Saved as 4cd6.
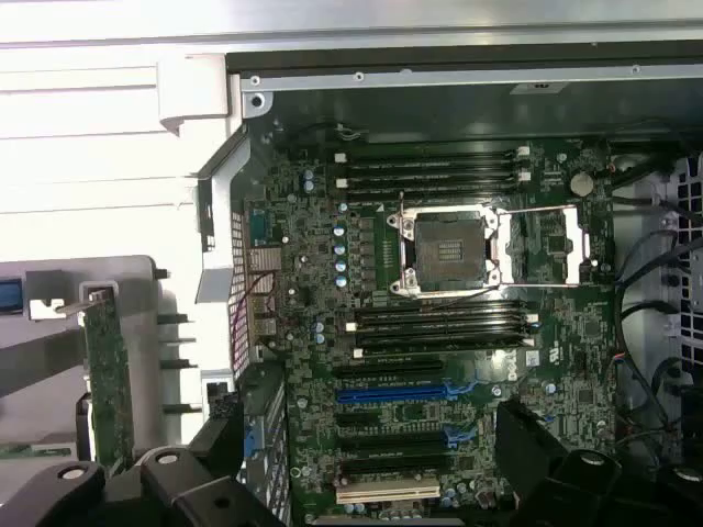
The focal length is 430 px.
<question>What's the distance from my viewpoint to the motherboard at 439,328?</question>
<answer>362 mm.</answer>
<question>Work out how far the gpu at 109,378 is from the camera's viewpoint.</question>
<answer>315 mm.</answer>
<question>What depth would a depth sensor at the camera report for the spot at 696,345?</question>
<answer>362 mm.</answer>
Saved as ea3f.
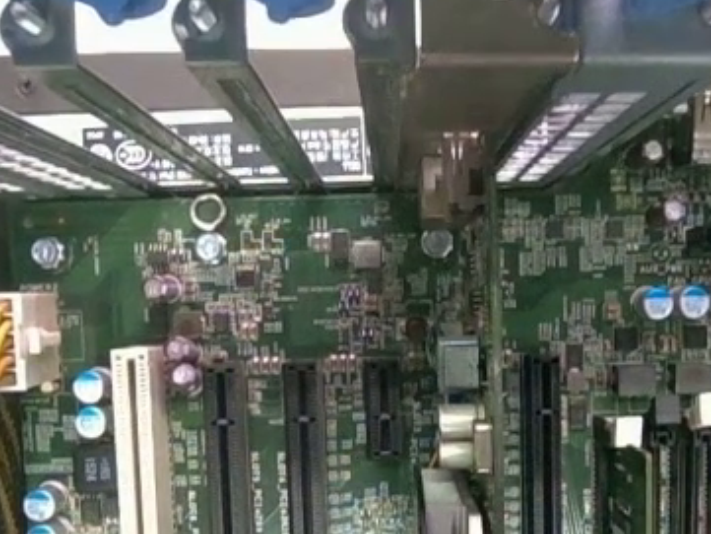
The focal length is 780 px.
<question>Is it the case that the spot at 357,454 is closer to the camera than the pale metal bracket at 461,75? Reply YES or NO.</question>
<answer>NO.</answer>
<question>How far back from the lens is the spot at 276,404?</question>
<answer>203 mm.</answer>
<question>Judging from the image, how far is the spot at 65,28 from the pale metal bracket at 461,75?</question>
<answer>48 mm.</answer>
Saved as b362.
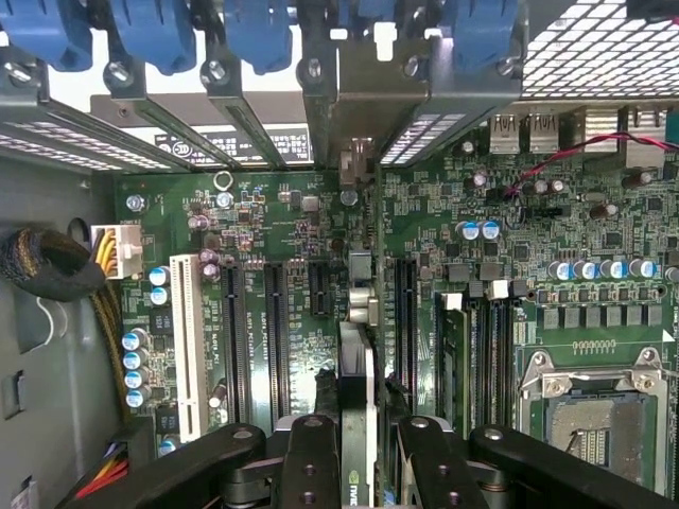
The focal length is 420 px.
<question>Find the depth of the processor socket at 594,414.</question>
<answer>207 mm.</answer>
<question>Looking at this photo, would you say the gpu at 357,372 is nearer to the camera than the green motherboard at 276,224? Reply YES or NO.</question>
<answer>YES.</answer>
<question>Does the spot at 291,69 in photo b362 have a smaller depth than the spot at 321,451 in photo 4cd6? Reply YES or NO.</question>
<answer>YES.</answer>
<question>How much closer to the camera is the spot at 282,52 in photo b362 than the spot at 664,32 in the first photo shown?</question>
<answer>290 mm.</answer>
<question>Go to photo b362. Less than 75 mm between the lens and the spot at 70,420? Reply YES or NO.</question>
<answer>NO.</answer>
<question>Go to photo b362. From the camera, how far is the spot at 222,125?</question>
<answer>119 mm.</answer>
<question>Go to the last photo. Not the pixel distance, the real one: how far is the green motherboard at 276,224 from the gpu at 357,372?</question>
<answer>91 mm.</answer>
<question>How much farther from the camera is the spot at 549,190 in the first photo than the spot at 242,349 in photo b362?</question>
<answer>162 mm.</answer>
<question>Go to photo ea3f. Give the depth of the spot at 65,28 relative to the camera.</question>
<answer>98 mm.</answer>
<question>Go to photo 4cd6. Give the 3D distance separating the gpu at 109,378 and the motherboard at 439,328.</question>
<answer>258 mm.</answer>
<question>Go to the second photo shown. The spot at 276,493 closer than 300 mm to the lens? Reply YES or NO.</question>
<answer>YES.</answer>
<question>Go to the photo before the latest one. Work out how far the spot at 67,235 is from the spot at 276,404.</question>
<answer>69 mm.</answer>
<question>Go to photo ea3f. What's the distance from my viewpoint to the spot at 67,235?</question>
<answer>207 mm.</answer>
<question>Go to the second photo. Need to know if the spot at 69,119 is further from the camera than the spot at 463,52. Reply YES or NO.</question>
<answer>YES.</answer>
